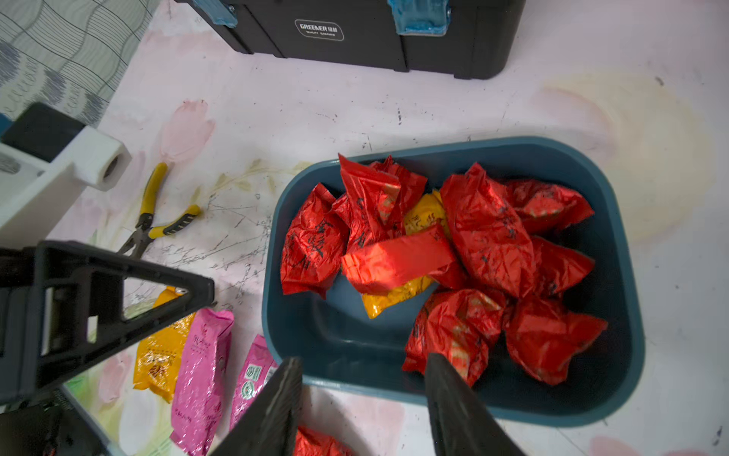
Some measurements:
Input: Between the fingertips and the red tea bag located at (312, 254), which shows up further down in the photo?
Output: The fingertips.
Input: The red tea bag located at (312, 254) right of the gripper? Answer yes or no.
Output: No.
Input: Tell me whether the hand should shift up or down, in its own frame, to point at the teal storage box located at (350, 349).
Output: Down.
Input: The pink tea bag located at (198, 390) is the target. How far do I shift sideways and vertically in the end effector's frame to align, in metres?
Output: Left: 0.157 m and down: 0.156 m.
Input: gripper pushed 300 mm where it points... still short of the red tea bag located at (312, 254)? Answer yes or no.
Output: No.
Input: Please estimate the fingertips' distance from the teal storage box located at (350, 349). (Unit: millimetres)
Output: ~154 mm.
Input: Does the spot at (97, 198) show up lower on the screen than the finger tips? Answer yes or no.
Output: No.
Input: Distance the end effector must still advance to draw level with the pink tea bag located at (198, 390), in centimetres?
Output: ~8.8 cm.
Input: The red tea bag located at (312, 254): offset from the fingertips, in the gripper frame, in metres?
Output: Left: 0.045 m, down: 0.039 m and forward: 0.133 m.
